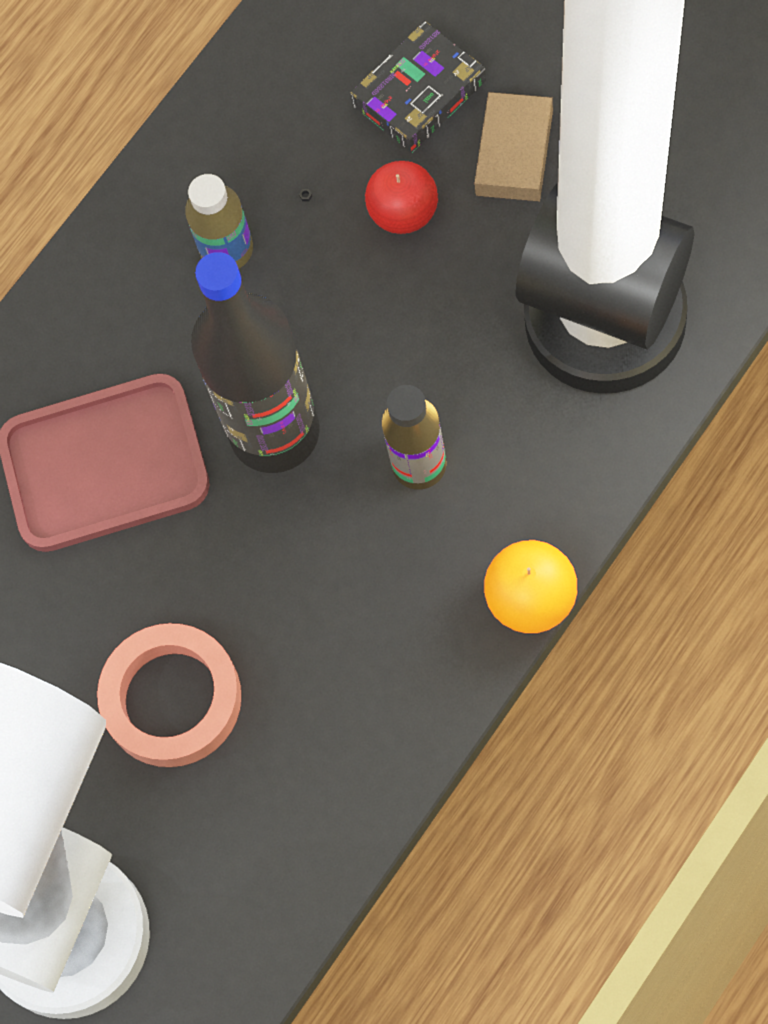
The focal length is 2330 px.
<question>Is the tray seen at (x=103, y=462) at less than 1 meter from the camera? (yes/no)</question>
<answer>no</answer>
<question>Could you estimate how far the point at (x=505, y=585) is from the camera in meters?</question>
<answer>1.81 meters</answer>
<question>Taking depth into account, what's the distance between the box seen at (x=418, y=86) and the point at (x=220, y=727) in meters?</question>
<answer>0.59 meters</answer>
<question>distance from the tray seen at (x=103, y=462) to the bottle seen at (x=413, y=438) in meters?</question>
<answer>0.29 meters</answer>
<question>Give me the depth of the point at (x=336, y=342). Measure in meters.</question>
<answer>1.96 meters</answer>
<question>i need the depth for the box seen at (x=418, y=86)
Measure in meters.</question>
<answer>2.01 meters</answer>
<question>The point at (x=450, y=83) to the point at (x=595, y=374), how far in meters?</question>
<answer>0.30 meters</answer>
